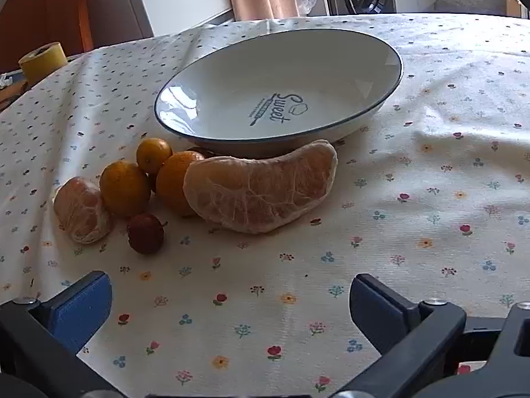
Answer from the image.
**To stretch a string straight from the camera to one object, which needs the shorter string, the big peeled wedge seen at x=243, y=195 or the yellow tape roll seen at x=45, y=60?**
The big peeled wedge

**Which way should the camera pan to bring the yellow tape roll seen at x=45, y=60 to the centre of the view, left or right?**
Left

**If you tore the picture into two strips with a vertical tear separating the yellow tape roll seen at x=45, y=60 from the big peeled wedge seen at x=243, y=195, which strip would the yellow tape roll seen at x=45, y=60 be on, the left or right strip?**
Left

